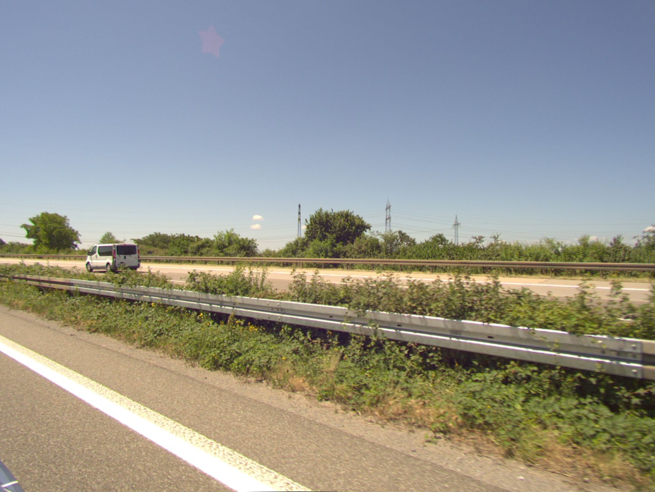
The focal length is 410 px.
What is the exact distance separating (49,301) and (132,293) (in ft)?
14.2

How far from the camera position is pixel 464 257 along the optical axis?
25.6m

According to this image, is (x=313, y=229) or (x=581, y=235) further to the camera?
(x=313, y=229)

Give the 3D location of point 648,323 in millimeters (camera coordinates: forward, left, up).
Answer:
(3489, -2591, -610)

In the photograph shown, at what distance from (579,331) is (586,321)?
0.12 meters

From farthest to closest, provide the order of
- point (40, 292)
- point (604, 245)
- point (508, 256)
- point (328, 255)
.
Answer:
point (328, 255), point (508, 256), point (604, 245), point (40, 292)

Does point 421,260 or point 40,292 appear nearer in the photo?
point 40,292

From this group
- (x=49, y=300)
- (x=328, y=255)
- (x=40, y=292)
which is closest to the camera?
(x=49, y=300)

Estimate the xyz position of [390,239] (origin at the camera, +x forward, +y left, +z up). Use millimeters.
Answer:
(29144, -4395, 461)

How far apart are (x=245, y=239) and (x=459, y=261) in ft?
67.4

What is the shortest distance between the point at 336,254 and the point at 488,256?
11015mm

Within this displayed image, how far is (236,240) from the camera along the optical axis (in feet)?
127

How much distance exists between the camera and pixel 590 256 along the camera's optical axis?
21.6m

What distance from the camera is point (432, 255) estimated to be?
27.0 m

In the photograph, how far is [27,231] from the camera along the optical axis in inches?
2702

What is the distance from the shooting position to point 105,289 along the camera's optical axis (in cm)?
938

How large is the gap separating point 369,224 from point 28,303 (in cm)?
2486

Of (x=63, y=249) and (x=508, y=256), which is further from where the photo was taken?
(x=63, y=249)

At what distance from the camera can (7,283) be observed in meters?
13.9

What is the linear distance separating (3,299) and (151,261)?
13416mm

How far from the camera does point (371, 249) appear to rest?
29897mm

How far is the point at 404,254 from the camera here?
2820 cm

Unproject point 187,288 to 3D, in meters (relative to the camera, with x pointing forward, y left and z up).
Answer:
(7.86, 2.75, -0.80)
